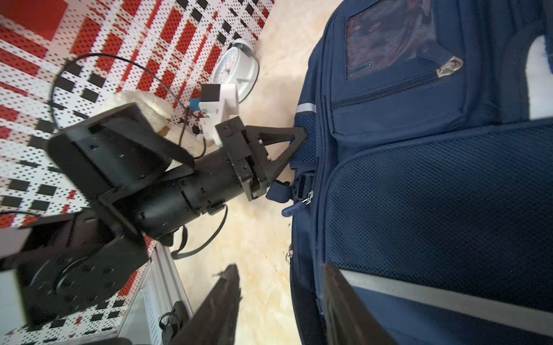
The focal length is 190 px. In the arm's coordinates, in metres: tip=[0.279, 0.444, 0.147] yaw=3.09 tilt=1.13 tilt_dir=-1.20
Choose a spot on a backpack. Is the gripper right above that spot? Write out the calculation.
Backpack: at (419, 192)
Spot straight below the gripper: (351, 284)
Gap right in the image ≈ 0.063 m
Gap up in the image ≈ 0.056 m
Image right, in the arm's axes = (cos(yaw), sin(yaw)) = (cos(3.09), sin(3.09)) = (-0.999, 0.052)
Image up, in the arm's axes = (-sin(yaw), cos(yaw)) = (-0.052, -0.999)
Move = gap right × image right + gap up × image up = 0.063 × (-0.999, 0.052) + 0.056 × (-0.052, -0.999) = (-0.066, -0.053) m
New position = tip + move = (0.279, 0.444) + (-0.066, -0.053) = (0.213, 0.391) m
Length of the move = √((-0.066)² + (-0.053)²) = 0.085 m
Lined up (within 0.02 m)? 0.085 ≥ 0.02, so no
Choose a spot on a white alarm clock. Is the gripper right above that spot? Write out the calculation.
White alarm clock: at (237, 67)
Spot straight below the gripper: (351, 284)
Gap right in the image ≈ -0.173 m
Gap up in the image ≈ 0.390 m
Image right, in the arm's axes = (cos(yaw), sin(yaw)) = (cos(3.09), sin(3.09)) = (-0.999, 0.052)
Image up, in the arm's axes = (-sin(yaw), cos(yaw)) = (-0.052, -0.999)
Move = gap right × image right + gap up × image up = -0.173 × (-0.999, 0.052) + 0.390 × (-0.052, -0.999) = (0.153, -0.399) m
New position = tip + move = (0.279, 0.444) + (0.153, -0.399) = (0.432, 0.045) m
Length of the move = √(0.153² + (-0.399)²) = 0.427 m
Lined up (within 0.02 m)? 0.427 ≥ 0.02, so no
